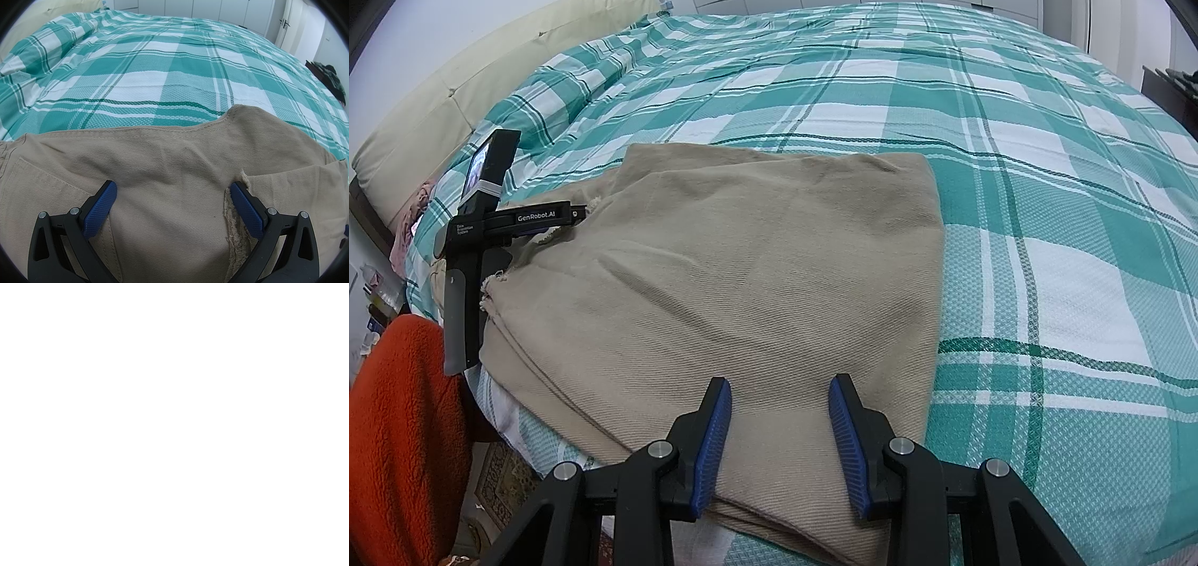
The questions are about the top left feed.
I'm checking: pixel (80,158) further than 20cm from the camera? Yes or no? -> No.
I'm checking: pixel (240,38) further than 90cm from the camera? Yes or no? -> No.
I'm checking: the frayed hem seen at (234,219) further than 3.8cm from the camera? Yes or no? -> Yes.
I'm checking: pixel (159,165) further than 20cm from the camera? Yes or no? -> No.
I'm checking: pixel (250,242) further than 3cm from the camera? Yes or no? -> Yes.
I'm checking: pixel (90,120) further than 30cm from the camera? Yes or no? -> No.
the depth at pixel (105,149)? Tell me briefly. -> I'd say 9.8cm.
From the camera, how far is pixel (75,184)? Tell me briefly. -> About 8.7cm.
